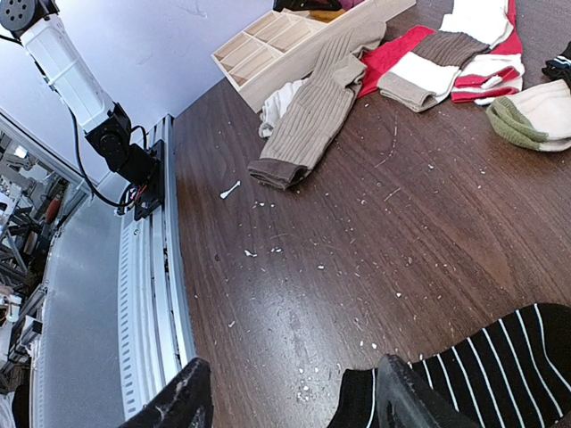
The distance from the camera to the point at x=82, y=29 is 45.5 centimeters.
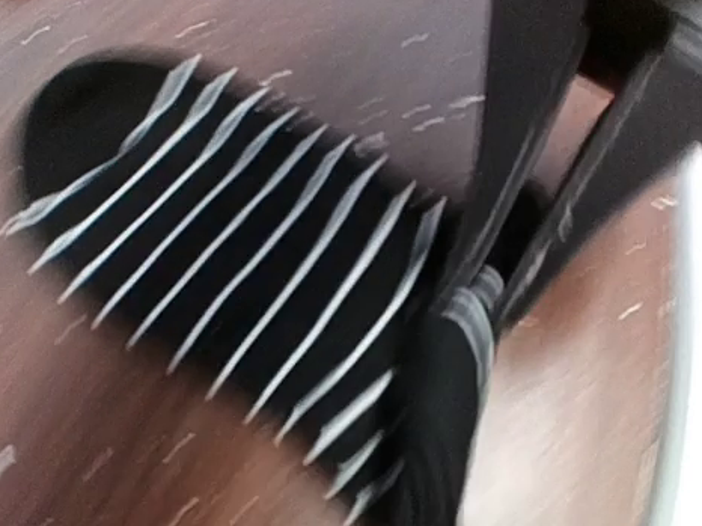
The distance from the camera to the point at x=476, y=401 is 11.1 centimeters.
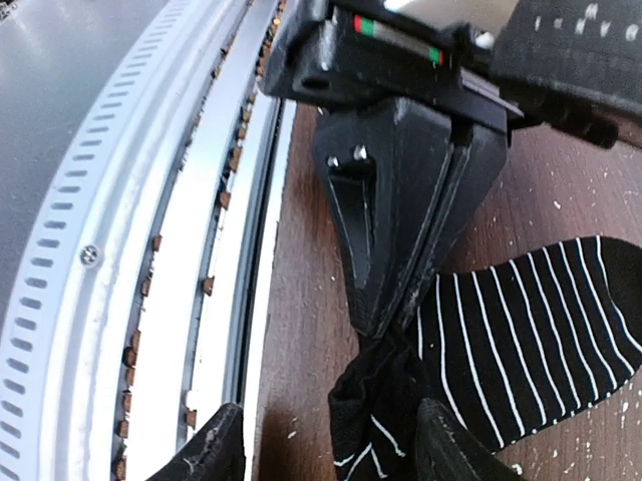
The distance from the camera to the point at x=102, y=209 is 14.8 centimeters.
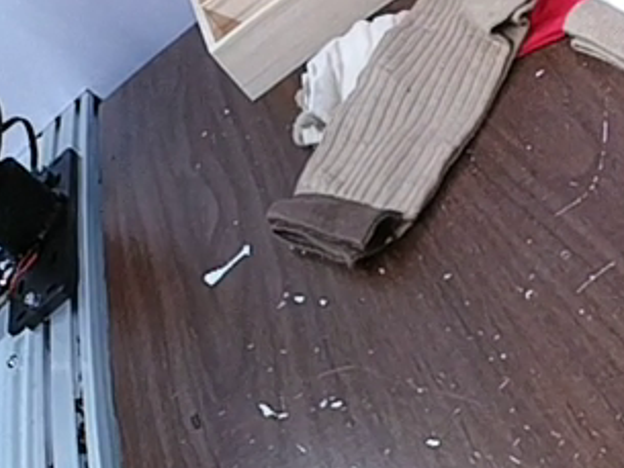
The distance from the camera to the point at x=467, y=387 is 25.2 centimeters.
